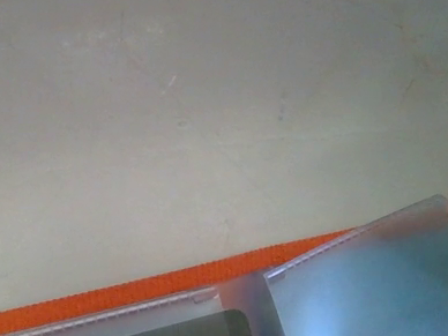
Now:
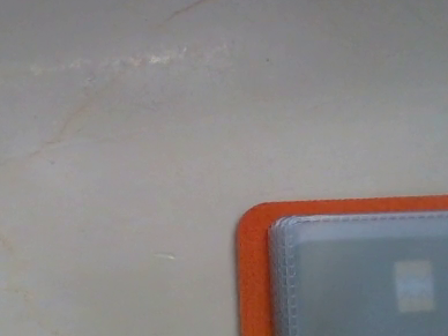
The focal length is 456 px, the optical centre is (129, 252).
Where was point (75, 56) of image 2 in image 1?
out of view
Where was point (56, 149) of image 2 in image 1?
out of view
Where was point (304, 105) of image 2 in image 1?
[19, 179]
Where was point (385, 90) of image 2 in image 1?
[111, 153]
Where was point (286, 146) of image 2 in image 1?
[1, 227]
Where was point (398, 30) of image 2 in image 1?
[124, 84]
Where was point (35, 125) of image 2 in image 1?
out of view
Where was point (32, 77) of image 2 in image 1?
out of view
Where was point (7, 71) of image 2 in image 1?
out of view
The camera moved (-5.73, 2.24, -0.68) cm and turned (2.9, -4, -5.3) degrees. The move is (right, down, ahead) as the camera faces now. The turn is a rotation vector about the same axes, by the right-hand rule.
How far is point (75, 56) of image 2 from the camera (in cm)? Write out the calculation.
In image 1: out of view, so can't triangulate
Depth by eye ≈ 10.5 cm
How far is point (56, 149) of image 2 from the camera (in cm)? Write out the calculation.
In image 1: out of view, so can't triangulate
Depth by eye ≈ 10.3 cm
